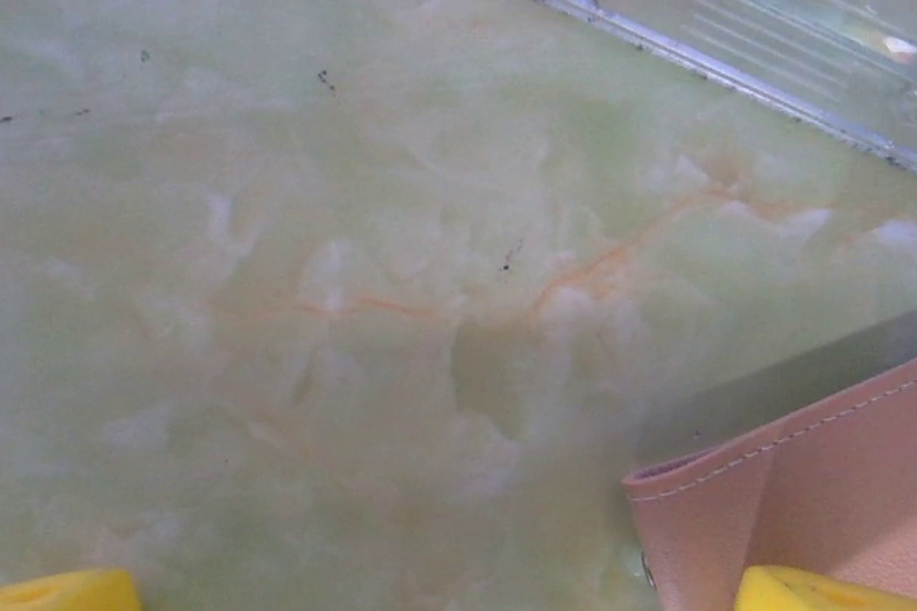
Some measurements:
Say whether the arm needs to shift left or right to align with the card holder at x=794, y=493.
Answer: Right
Up-down offset from the TCP line to the card holder at x=794, y=493, per the wrist camera?
Answer: 0.9 cm up
Compute the distance along the gripper's forward axis from the finger tips to the card holder at x=794, y=493.
Answer: 0.5 cm
